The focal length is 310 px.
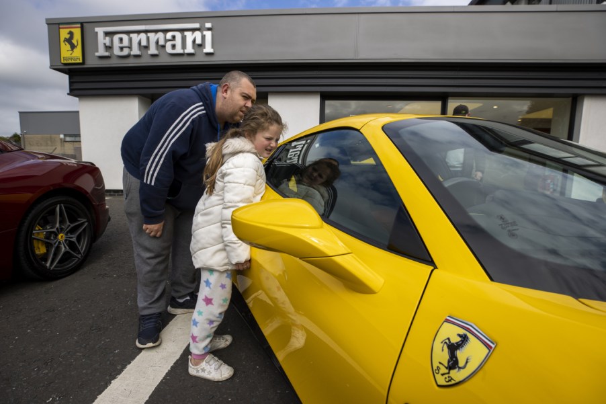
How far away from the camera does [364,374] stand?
2.49 feet

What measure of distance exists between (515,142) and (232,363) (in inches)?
67.6

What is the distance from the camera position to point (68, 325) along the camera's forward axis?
207 centimetres

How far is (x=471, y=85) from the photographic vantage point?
6.55m

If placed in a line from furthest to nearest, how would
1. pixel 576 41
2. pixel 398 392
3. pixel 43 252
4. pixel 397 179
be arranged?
pixel 576 41 → pixel 43 252 → pixel 397 179 → pixel 398 392

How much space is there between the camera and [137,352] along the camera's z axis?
1808 mm

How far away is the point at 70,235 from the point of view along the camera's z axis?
283 centimetres

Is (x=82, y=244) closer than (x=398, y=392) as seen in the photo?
No

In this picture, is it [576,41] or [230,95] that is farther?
[576,41]

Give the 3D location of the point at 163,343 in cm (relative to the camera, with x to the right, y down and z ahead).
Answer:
(-86, 87, 191)

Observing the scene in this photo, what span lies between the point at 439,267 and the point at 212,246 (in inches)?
42.9

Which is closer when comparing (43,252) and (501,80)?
(43,252)

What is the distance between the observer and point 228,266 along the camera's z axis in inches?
59.9

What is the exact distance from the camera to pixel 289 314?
109cm

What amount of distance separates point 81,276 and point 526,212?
132 inches

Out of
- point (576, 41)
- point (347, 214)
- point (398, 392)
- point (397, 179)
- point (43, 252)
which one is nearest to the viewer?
point (398, 392)

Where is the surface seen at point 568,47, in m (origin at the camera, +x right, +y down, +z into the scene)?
(5.26, -3.07, 6.15)

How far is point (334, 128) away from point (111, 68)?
25.8 ft

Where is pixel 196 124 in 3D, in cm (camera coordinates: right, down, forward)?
(-60, -43, 174)

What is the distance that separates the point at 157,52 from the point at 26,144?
44626 mm

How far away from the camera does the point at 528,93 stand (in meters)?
6.54

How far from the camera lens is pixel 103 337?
1.94 m

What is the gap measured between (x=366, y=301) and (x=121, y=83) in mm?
8445
